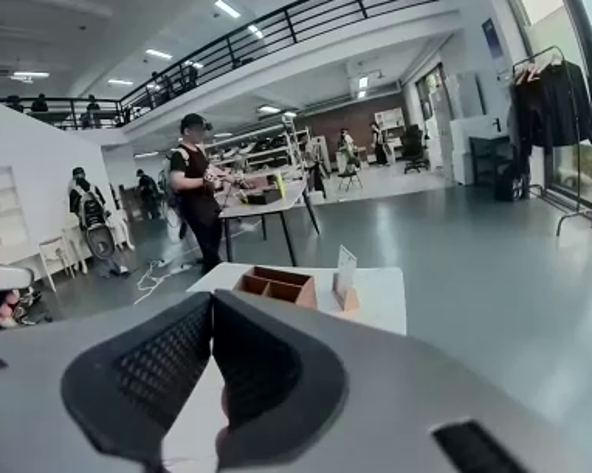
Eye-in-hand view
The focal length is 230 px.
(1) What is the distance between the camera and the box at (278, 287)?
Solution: 61.7 centimeters
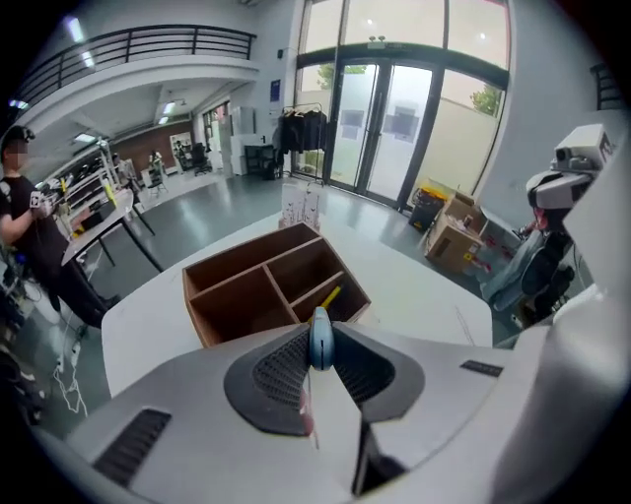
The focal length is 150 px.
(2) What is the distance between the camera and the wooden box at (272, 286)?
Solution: 16.9 centimeters
